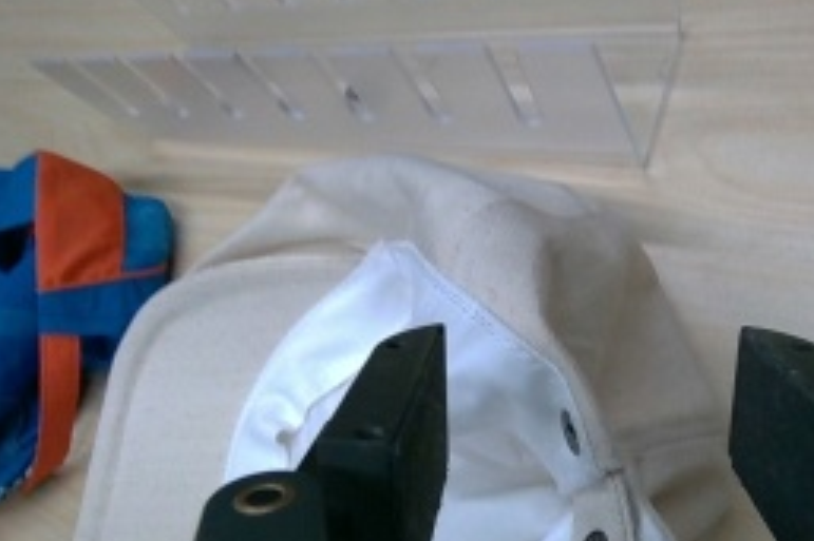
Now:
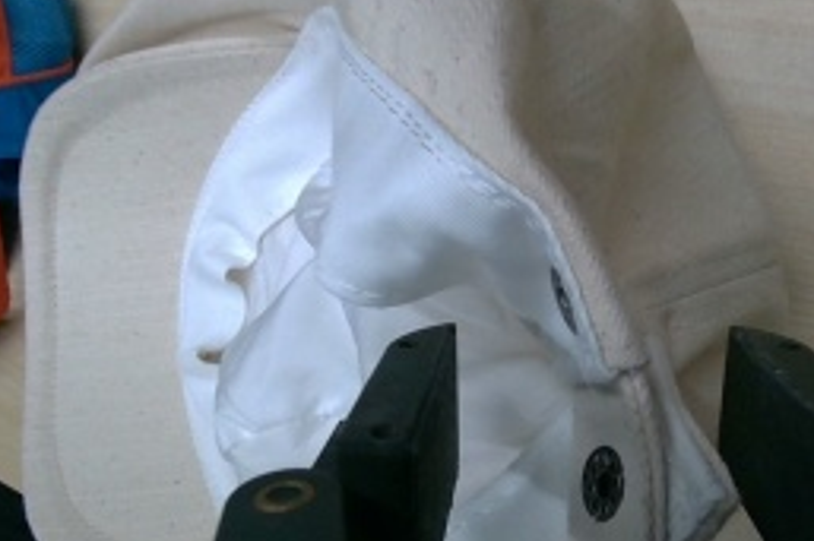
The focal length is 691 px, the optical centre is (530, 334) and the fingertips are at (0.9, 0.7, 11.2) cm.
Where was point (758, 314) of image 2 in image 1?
[705, 470]
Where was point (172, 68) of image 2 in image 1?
[263, 274]
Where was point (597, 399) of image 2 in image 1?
[592, 497]
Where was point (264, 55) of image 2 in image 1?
[336, 269]
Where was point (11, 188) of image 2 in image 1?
[98, 360]
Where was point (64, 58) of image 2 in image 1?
[160, 261]
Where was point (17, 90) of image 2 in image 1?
[122, 283]
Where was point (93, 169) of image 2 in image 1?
[179, 346]
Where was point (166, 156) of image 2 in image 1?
[241, 339]
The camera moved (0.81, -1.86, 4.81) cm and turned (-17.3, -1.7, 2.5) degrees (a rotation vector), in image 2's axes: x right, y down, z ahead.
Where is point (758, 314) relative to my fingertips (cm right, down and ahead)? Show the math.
Match in image 1: (705, 470)
Lens distortion: small
Without the rotation = (705, 470) rotated by (17.3, 1.7, -2.5) degrees = (726, 251)
Parallax in y = 251 − 314 = -63 px
Pixels from centre = 251 − 334 = -83 px
Depth = (focal length × move down − pixels from centre × move ahead) / parallax = (691 × (-1.86) − (-83) × 4.81) / (-63) = (-1285.26 − (-399.23)) / (-63) = -886.03 / (-63) = 14.1 cm
Right of the camera = (x − centre x) × depth / focal length = (758 − 530) × 14.1 / 691 = 4.7 cm
Down from the camera = (y − centre y) × depth / focal length = (314 − 334) × 14.1 / 691 = -0.4 cm
From the fingertips = (right, down, depth) − fingertips = (4.7, -0.4, 14.1) − (0.9, 0.7, 11.2) = (3.8, -1.1, 2.9) cm
Between the fingers? no
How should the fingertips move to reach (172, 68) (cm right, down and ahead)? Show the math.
Match in image 1: (263, 274)
Lens distortion: small
Without the rotation = (263, 274) rotated by (17.3, 1.7, -2.5) degrees = (261, 66)
Parallax in x = 261 − 172 = 89 px
Pixels from centre = 261 − 530 = -269 px
Depth = (focal length × move right − pixels from centre × move ahead) / parallax = (691 × 0.81 − (-269) × 4.81) / 89 = (559.71 − (-1293.89)) / 89 = 1853.6 / 89 = 20.8 cm
Right of the camera ≈ -10.9 cm
Down from the camera ≈ -8.1 cm
From the fingertips = (right, down, depth) − fingertips = (-10.9, -8.1, 20.8) − (0.9, 0.7, 11.2) = (-11.8, -8.8, 9.6) cm
Between the fingers? no
